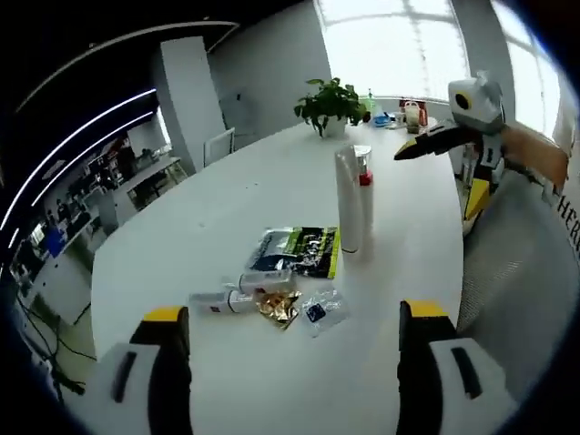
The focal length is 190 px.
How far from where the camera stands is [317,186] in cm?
53.0

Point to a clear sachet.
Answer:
(320, 310)

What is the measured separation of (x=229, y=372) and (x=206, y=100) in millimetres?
3108

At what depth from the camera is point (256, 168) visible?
2.518 ft

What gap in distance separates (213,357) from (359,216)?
287mm

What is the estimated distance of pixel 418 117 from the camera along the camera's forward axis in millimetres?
761

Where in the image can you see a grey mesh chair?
[517, 272]

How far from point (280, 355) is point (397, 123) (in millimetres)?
1364

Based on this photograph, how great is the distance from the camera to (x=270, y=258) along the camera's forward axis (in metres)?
0.340

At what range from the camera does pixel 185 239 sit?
46.2 cm

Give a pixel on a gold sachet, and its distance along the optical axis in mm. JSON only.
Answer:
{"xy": [279, 307], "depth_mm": 257}

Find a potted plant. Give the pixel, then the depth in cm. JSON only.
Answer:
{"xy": [330, 104], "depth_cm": 80.5}

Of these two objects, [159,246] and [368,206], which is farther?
[159,246]

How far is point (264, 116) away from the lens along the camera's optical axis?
2836 mm

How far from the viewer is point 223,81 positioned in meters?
2.771

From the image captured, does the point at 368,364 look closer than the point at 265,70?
Yes

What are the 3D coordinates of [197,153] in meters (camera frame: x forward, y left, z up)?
(2.469, 1.359, 0.934)

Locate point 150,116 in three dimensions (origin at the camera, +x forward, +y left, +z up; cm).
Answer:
(385.6, 400.6, 286.4)

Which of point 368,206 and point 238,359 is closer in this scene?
point 238,359

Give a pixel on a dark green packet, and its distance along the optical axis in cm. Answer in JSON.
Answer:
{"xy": [299, 252], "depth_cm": 33.9}

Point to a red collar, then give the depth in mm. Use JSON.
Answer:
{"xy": [366, 179], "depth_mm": 248}

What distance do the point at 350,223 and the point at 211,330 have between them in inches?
10.21

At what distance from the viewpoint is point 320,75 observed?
1.993 metres
